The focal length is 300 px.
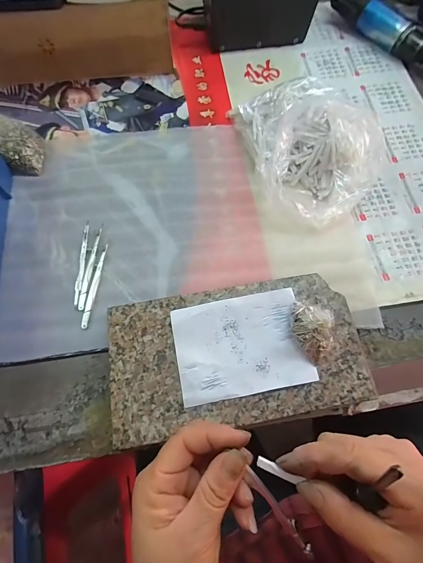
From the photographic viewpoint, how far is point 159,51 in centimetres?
44.2

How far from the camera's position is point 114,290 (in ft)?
1.15

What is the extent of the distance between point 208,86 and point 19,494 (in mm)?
613

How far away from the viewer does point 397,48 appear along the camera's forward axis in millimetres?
461

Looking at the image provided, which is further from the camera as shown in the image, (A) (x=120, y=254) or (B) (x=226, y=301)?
(A) (x=120, y=254)

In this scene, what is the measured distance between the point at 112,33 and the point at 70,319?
0.39 m

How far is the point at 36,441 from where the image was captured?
0.980 feet

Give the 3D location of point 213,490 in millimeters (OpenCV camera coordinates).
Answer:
(2, 131, 189)

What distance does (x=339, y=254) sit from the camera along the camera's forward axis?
0.35m

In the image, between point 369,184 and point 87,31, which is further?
point 87,31

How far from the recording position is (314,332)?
0.930 feet

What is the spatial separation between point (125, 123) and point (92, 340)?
314mm

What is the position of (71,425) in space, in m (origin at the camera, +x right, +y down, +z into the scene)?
(-0.140, 0.145, 0.304)

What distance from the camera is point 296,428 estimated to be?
47.4 cm

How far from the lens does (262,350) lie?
293 millimetres

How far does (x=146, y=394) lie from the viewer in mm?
283

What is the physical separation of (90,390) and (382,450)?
265 millimetres

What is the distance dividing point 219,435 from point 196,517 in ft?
0.15

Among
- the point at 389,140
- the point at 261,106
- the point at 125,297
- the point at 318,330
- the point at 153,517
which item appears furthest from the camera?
the point at 389,140

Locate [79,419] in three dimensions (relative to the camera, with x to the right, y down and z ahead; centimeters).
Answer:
(-13.3, 13.9, 30.6)

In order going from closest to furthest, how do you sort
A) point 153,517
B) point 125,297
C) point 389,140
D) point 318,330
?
point 153,517
point 318,330
point 125,297
point 389,140

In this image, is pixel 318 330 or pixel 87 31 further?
pixel 87 31

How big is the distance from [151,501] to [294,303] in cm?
20.4
